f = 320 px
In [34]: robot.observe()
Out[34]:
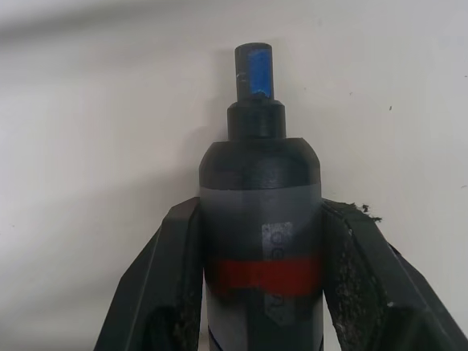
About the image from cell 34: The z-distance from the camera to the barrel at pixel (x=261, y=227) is 79 mm.
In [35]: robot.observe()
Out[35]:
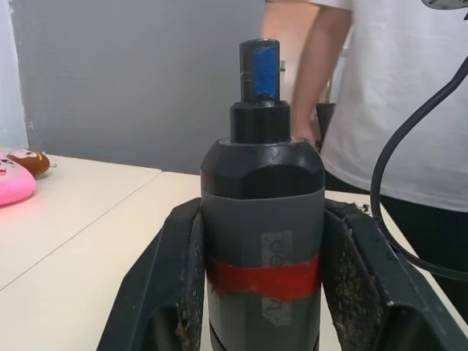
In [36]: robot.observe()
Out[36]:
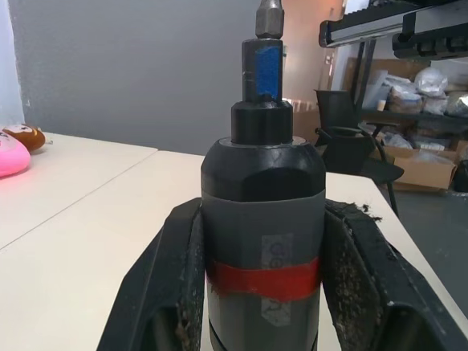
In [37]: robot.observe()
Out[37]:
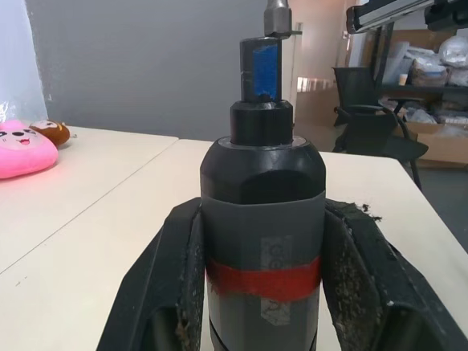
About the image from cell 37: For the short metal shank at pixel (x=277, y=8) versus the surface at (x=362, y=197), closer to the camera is the short metal shank at pixel (x=277, y=8).
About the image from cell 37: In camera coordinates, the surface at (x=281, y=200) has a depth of 75 mm.
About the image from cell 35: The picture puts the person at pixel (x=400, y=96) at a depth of 572 mm.
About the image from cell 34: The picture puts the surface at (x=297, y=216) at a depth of 80 mm.
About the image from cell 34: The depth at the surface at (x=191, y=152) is 107 mm.
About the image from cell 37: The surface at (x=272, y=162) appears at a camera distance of 75 mm.
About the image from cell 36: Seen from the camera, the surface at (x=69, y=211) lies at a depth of 352 mm.
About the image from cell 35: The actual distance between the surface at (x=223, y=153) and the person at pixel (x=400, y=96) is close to 594 mm.
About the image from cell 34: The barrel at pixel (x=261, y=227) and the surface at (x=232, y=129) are 30 mm apart.
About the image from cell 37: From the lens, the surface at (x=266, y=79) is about 79 mm away.
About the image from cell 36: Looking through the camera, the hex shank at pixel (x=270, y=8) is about 76 mm away.
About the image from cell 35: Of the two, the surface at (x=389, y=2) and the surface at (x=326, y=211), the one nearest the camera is the surface at (x=326, y=211).
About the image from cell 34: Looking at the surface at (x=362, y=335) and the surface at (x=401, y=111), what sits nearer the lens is the surface at (x=362, y=335).
